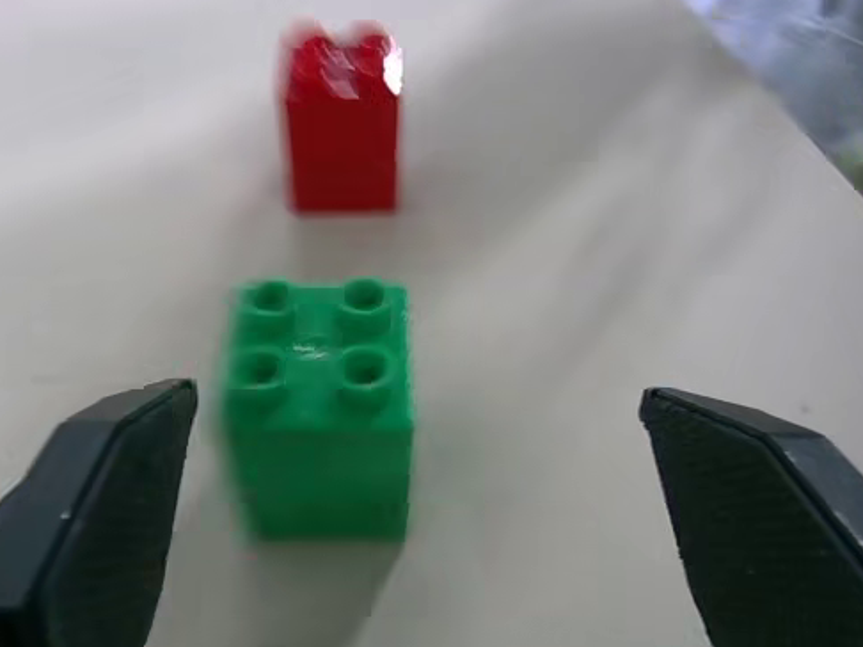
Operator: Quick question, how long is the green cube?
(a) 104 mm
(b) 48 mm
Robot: (b)
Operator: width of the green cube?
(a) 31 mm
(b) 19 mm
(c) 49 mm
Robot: (a)
